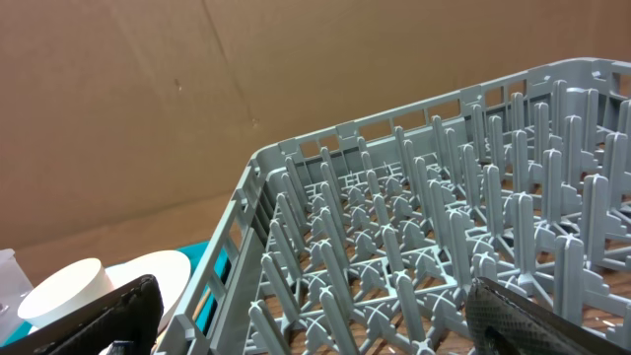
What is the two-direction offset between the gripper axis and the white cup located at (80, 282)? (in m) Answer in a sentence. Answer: You'd move 0.239 m to the left and 0.162 m down.
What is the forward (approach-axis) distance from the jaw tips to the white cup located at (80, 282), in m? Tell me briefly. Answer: Approximately 0.176 m.
